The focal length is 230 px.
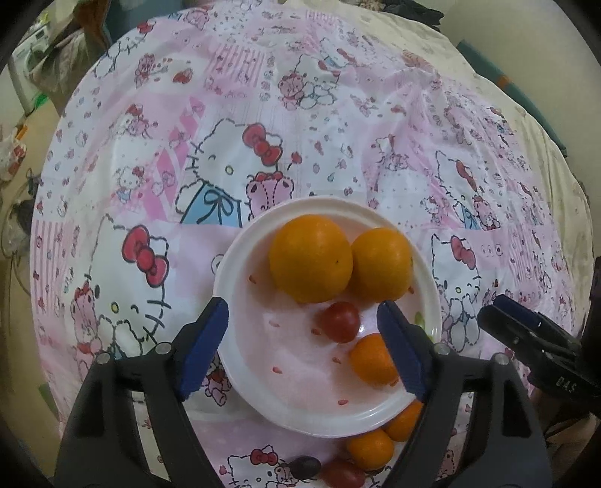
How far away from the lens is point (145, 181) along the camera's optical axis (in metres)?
0.159

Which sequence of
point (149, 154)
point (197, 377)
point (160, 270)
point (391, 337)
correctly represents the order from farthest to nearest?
point (149, 154), point (160, 270), point (391, 337), point (197, 377)

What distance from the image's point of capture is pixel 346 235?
0.685 ft

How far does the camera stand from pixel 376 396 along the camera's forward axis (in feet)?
0.495

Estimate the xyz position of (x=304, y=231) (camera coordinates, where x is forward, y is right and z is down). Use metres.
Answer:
(0.150, 0.001, -0.007)

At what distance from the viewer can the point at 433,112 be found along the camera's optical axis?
339 millimetres

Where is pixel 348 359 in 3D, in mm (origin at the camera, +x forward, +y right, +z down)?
(171, 38, 98)

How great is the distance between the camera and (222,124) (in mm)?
222

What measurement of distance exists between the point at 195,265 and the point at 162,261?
0.027 m

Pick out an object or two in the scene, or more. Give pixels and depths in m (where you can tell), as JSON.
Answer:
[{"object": "dark grape", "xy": [306, 467]}, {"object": "small red tomato", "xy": [340, 322], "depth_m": 0.170}, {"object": "pink cartoon-cat tablecloth", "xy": [225, 131], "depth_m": 0.218}, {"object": "white plate", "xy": [240, 293], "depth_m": 0.160}, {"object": "small mandarin", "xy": [372, 359], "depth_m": 0.147}]

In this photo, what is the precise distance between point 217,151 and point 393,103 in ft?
0.941

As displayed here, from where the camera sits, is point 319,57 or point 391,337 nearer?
point 391,337

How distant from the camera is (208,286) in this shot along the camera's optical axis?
160 mm

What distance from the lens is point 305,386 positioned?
150 mm

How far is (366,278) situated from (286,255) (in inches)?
2.56

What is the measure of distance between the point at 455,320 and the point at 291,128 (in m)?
0.281

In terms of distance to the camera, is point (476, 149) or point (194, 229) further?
point (476, 149)

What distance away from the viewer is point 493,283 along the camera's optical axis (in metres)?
0.235
